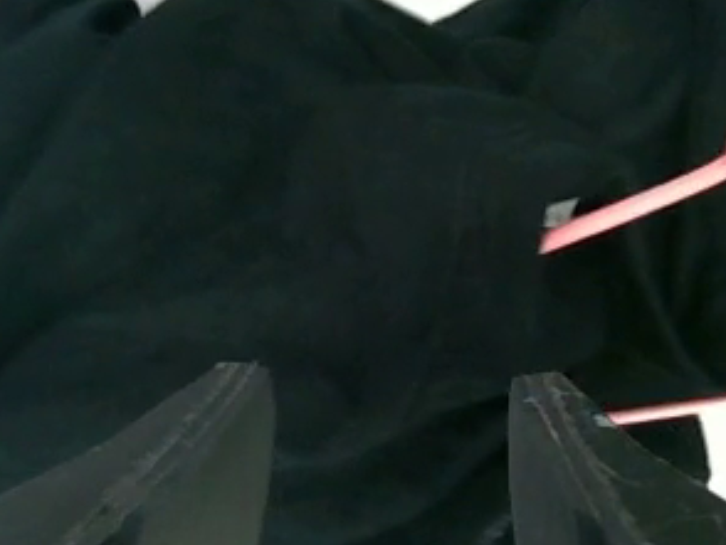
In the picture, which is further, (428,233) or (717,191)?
(717,191)

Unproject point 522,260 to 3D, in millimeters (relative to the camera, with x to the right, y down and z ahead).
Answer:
(37, -3, 219)

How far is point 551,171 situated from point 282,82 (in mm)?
72

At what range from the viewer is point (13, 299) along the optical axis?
24.1 cm

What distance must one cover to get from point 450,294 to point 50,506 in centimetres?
14.3

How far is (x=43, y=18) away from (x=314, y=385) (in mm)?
122

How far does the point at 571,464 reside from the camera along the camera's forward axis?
0.10 m

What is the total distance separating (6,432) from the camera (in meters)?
0.24

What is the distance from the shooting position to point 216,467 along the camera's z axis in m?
0.12

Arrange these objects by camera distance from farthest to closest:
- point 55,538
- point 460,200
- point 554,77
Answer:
point 554,77
point 460,200
point 55,538

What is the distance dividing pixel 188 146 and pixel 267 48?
1.24 inches

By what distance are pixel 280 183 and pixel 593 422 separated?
0.458ft

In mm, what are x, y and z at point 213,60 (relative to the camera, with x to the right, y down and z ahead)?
(-37, -52, 241)

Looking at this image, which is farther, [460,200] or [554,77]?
[554,77]

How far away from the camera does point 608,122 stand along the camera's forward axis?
0.26 metres

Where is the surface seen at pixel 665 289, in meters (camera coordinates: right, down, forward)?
(0.079, 0.004, 0.248)

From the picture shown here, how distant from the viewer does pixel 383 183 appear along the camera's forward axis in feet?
0.74

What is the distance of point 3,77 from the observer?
247 millimetres

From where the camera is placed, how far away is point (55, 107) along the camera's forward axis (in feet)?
0.81

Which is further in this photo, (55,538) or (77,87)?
(77,87)

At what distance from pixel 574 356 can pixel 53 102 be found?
0.14 m

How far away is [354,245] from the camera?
0.23 metres

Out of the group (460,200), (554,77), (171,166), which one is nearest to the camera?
(460,200)
